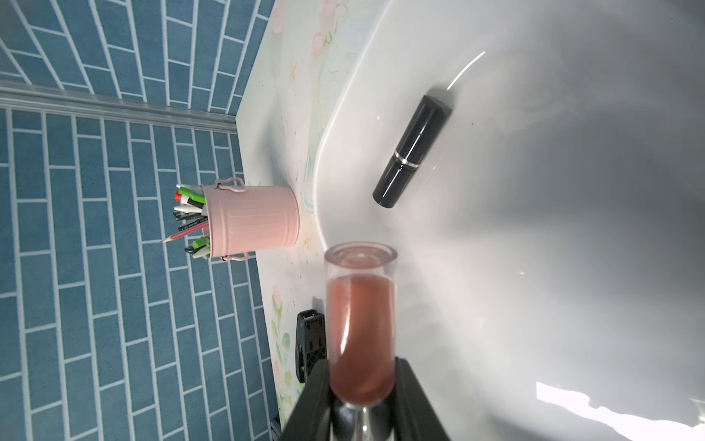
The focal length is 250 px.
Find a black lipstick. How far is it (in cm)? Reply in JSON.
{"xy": [431, 112], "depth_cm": 14.8}
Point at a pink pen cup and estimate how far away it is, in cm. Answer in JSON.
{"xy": [253, 215], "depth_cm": 33.5}
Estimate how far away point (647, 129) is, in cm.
9.8
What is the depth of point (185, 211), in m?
0.332
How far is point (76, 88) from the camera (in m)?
0.487
